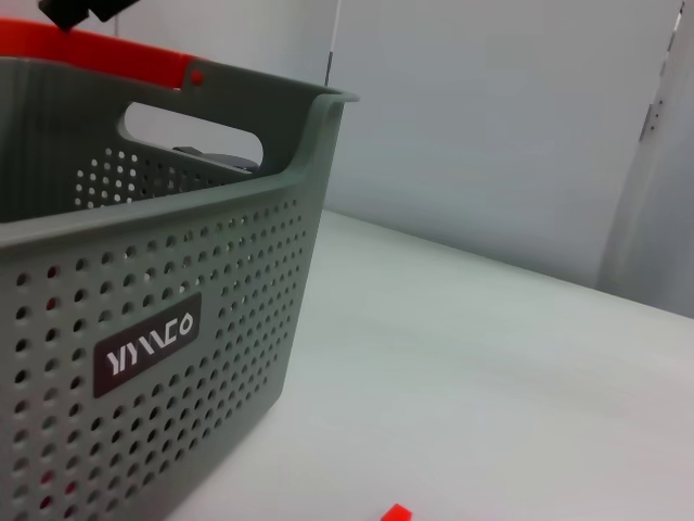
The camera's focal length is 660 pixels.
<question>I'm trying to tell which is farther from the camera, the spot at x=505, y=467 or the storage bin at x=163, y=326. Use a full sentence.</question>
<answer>Of the spot at x=505, y=467 and the storage bin at x=163, y=326, the one sitting further away is the spot at x=505, y=467.</answer>
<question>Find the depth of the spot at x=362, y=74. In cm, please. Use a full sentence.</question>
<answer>Looking through the camera, the spot at x=362, y=74 is about 86.1 centimeters away.</answer>
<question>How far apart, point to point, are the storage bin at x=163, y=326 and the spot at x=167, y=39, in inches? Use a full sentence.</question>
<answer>In the real scene, the storage bin at x=163, y=326 and the spot at x=167, y=39 are separated by 16.1 inches, point to point.</answer>
